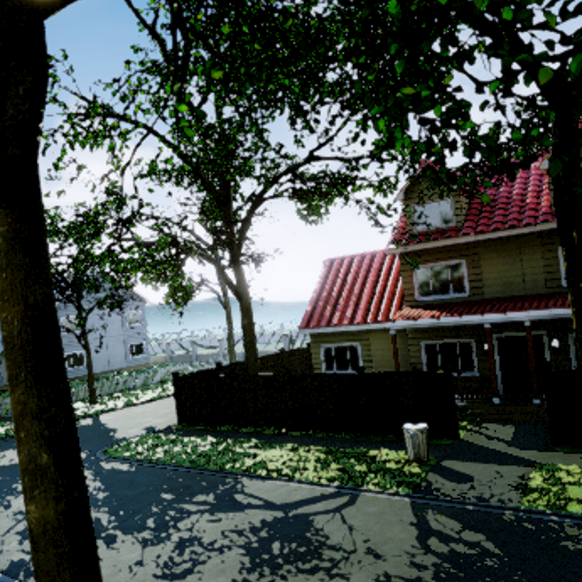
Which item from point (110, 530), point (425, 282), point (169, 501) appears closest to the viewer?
point (110, 530)

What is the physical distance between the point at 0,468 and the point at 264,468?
980 cm

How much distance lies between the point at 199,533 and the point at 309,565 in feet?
9.23

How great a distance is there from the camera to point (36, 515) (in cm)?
539

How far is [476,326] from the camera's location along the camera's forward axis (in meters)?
21.2

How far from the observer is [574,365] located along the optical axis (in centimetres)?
1971

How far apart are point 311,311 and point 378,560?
1685 centimetres

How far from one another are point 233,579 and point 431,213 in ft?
53.8

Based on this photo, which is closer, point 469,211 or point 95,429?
point 469,211

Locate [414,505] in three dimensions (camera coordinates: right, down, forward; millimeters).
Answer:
(2627, 4763, 12231)

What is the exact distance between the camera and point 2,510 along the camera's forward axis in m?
13.4

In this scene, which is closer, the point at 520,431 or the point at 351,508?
the point at 351,508

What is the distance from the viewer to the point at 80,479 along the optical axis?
5656mm

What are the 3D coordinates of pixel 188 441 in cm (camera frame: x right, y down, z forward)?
(-381, 548, 1906)

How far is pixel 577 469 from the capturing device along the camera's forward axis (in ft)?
44.4

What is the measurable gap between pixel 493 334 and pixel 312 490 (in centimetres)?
1052

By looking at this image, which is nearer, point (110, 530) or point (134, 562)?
point (134, 562)

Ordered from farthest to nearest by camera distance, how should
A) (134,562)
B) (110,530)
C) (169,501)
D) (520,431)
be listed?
1. (520,431)
2. (169,501)
3. (110,530)
4. (134,562)

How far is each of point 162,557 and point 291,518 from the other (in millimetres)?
2970

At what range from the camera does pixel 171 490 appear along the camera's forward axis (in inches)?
561

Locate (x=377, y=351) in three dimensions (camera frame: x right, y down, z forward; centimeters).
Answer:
(358, 272, 2424)

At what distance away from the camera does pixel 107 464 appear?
17307mm

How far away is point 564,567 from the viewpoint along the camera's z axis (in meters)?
9.17
